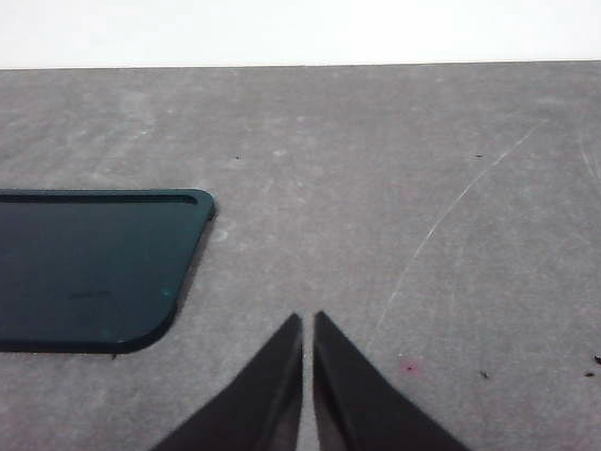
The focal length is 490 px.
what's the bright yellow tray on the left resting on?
the tray on the left is actually dark green-teal, not bright yellow, and it's resting on a grey surface.

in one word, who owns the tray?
unknown

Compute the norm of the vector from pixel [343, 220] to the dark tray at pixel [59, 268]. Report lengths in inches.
7.8 inches

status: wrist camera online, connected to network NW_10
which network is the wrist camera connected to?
it's connected to network NW_10.

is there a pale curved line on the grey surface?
yes, a pale curved line runs across the right side of the surface.

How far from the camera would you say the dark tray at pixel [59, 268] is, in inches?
12.8 inches

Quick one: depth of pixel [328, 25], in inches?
25.4 inches

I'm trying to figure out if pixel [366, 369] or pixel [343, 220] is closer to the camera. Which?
Pixel [366, 369]

